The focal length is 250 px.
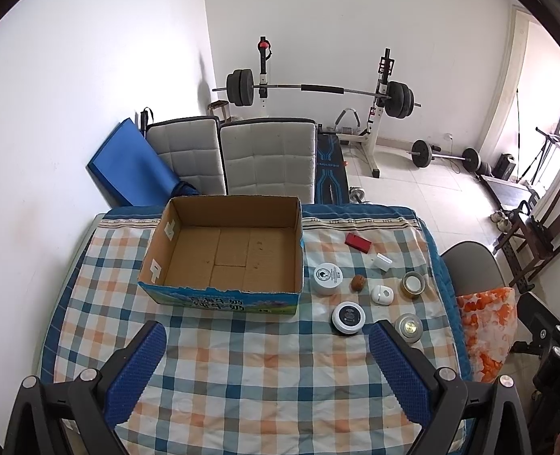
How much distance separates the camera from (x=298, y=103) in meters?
2.135

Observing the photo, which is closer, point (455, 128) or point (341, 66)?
point (341, 66)

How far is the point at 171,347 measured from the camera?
45.7cm

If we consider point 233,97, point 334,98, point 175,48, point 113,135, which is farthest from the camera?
point 334,98

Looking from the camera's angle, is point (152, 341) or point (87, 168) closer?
point (152, 341)

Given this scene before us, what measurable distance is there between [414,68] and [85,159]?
8.427ft

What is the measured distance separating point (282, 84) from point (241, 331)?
218.2 centimetres

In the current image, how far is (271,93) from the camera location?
206.0 centimetres

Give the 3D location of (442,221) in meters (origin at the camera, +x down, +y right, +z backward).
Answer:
(-0.079, 1.356, -1.743)

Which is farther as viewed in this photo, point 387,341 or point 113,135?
point 113,135

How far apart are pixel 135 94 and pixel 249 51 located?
135.8cm

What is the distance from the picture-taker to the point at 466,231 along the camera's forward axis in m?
1.689

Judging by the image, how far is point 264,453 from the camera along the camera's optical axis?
31.2 centimetres

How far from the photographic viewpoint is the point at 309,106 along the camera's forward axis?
7.056 feet

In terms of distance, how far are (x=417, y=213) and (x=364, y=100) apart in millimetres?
1162

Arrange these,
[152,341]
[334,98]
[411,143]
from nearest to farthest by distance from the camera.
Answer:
[152,341], [334,98], [411,143]

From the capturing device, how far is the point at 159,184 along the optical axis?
104.2 cm

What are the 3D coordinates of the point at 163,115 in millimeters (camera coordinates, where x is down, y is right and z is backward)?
(-668, -664, -1222)

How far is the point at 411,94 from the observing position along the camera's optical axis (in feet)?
5.217

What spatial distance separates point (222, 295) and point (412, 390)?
421 mm

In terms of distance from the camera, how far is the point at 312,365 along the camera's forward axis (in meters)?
0.444

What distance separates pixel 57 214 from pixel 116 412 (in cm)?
84.6

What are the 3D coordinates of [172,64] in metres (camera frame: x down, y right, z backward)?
(-1.038, -0.644, -1.193)
